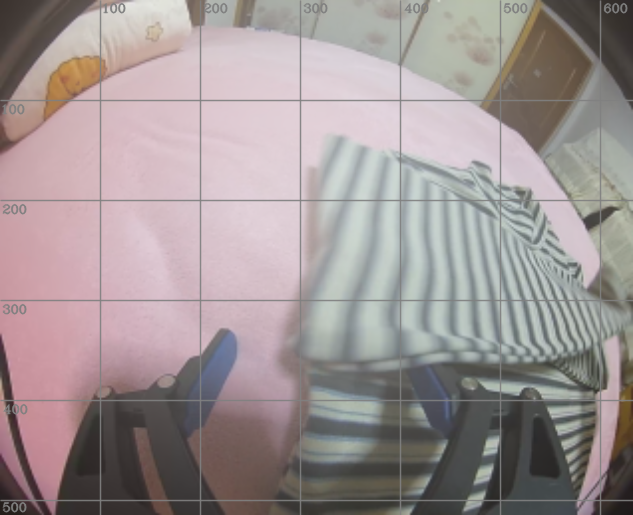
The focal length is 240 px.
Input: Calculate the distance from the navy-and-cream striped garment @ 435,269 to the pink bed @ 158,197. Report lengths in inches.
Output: 7.5
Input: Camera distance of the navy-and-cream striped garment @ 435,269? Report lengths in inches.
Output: 5.5
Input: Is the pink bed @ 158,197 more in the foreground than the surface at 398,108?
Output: Yes
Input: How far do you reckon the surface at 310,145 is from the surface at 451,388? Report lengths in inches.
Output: 8.2
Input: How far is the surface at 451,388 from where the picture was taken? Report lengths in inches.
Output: 2.7
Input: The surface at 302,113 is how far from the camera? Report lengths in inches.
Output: 9.3
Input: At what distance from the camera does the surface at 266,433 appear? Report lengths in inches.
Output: 3.5
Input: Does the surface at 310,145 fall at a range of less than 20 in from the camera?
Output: Yes
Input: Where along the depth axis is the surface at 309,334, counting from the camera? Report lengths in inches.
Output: 4.2
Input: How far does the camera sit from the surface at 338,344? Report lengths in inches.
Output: 4.1
